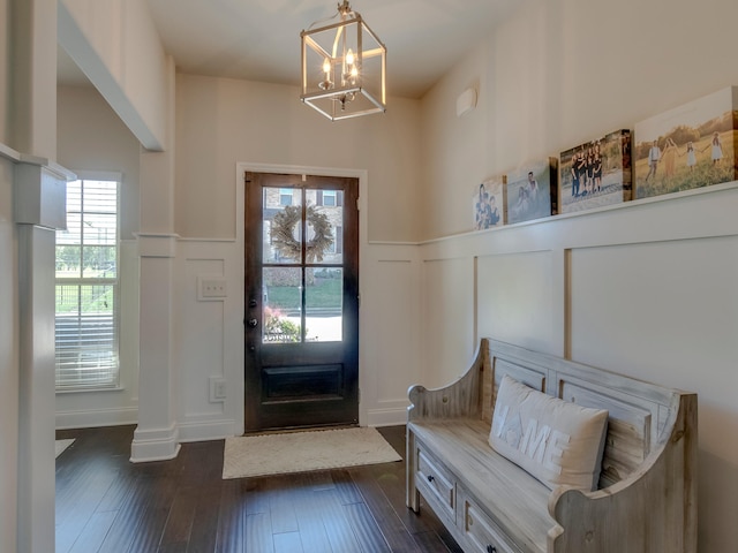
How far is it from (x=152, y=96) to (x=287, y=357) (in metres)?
2.07

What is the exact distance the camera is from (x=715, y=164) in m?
1.35

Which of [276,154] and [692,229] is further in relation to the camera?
[276,154]

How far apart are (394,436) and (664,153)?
2676 millimetres

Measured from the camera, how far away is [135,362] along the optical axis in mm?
3605

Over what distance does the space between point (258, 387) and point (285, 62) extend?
8.14 feet

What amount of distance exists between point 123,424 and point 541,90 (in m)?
3.91

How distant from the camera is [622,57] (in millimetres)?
1777

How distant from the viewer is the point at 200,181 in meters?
3.33

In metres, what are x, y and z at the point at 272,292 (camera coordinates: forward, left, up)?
(3.45, 0.77, -0.12)

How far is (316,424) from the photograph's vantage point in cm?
354

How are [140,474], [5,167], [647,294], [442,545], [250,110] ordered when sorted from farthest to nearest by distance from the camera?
[250,110] → [140,474] → [442,545] → [647,294] → [5,167]

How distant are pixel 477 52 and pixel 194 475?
131 inches

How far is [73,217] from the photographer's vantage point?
350 cm

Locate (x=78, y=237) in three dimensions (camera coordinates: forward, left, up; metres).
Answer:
(3.52, 2.37, 0.32)

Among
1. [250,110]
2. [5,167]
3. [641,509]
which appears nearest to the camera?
[5,167]

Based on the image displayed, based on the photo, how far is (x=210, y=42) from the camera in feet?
9.33

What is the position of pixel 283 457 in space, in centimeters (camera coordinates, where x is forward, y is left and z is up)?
(296, 59, -125)

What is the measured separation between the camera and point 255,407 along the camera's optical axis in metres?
3.43

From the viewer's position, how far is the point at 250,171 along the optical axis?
11.2ft

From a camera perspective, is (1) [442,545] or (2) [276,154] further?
(2) [276,154]

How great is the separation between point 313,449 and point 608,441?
2105 millimetres

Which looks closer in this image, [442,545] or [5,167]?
[5,167]
